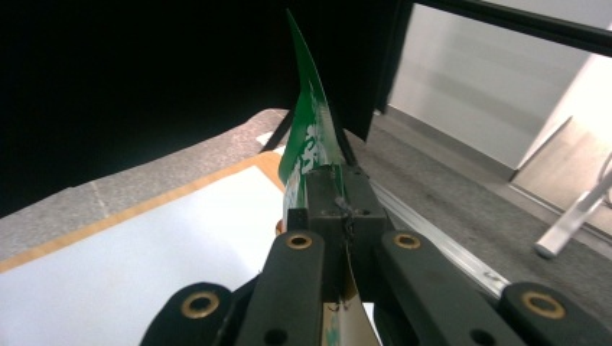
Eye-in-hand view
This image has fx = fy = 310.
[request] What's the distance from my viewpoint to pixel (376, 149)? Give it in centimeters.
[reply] 166.0 cm
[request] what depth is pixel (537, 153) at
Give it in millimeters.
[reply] 1674 mm
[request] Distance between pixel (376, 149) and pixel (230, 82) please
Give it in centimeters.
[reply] 81.8 cm
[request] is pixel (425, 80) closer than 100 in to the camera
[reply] Yes
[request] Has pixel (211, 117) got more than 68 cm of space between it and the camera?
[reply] Yes
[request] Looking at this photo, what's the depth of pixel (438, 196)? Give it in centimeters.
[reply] 141.2 cm
